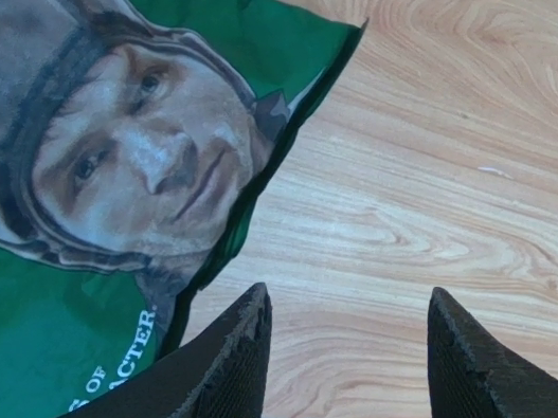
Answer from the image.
What's the camera depth reading for the point at (360, 379)? Reply in plain English.
Answer:
The point at (360, 379) sits 0.284 m from the camera.
Which sits closer to the camera, the point at (345, 211) or the point at (231, 108), in this frame? Reply in plain English.
Answer:
Depth-wise, of the point at (345, 211) and the point at (231, 108), the nearer is the point at (231, 108).
When you look at this picture and think about how far things are from the camera, which would you say is nearer, the point at (46, 224) or the point at (433, 214)? Reply in plain English.
Answer:
In the depth comparison of the point at (46, 224) and the point at (433, 214), the closer one is the point at (46, 224).
How much distance separates the camera from the point at (405, 277)? Reply in plain English.
Answer:
The camera is separated from the point at (405, 277) by 0.284 m.
